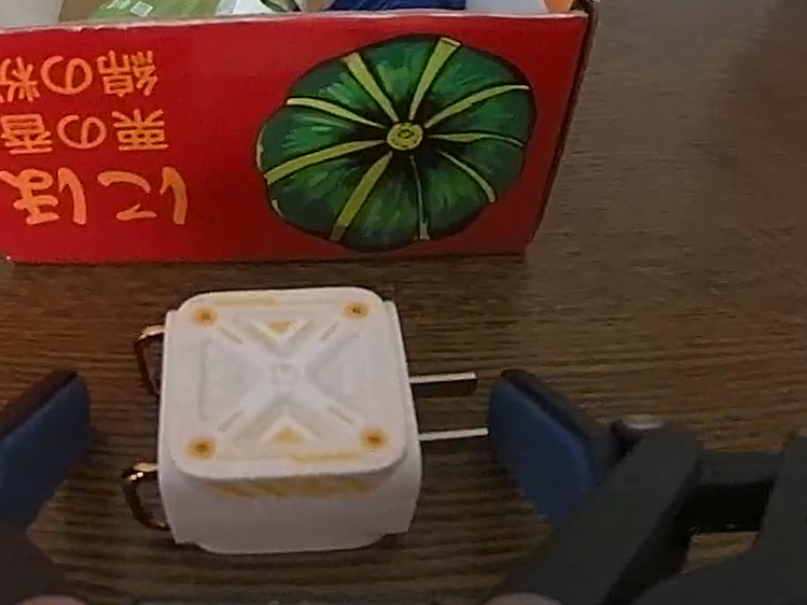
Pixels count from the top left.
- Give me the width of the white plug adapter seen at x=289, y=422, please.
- Somewhere near 4 cm.
